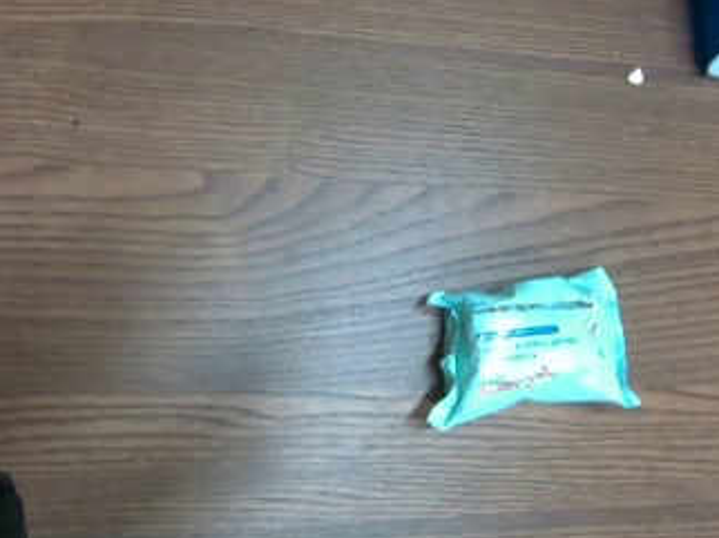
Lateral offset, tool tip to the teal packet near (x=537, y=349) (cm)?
7.7 cm right
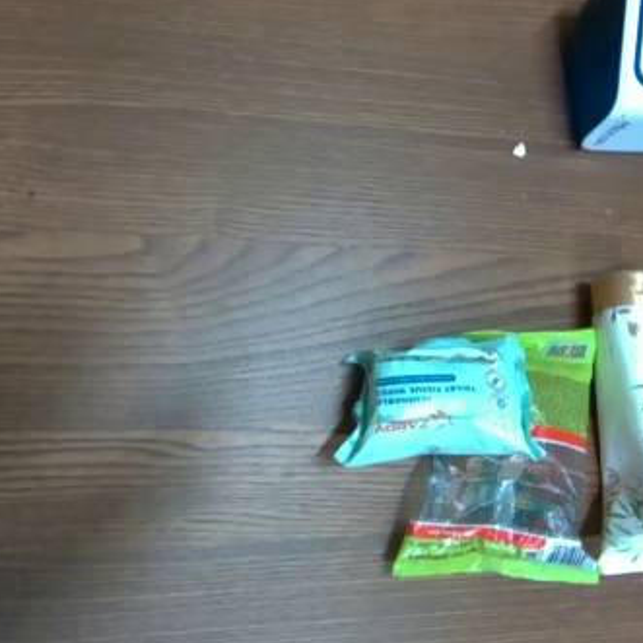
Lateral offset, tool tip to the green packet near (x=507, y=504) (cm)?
12.7 cm right
